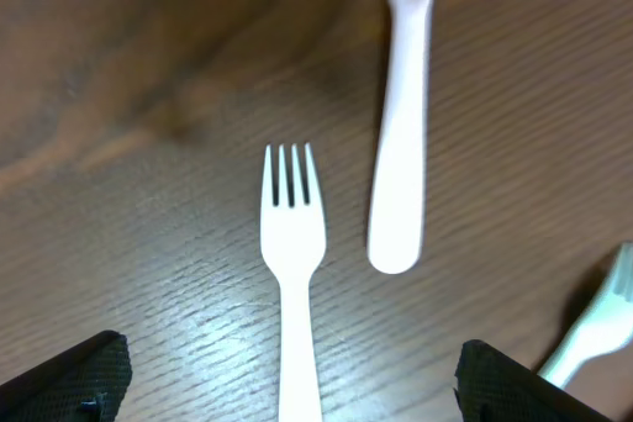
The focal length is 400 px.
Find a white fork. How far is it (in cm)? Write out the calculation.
Location: (605, 328)
Edges: (587, 309), (632, 337)
Span in pixels = sqrt((632 - 587)^2 + (337 - 309)^2) = 53 px
Physical span: about 2.5 cm
Distance = focal length * physical span / span in pixels = 400 * 2.5 / 53 = 18.9 cm
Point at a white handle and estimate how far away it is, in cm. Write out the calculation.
Location: (399, 178)
Edges: (380, 135), (424, 137)
Span in pixels = sqrt((424 - 380)^2 + (137 - 135)^2) = 44 px
Physical span: about 1.7 cm
Distance = focal length * physical span / span in pixels = 400 * 1.7 / 44 = 15.5 cm
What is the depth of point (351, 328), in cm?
18.2
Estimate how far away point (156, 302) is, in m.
0.173
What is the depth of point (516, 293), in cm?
18.2
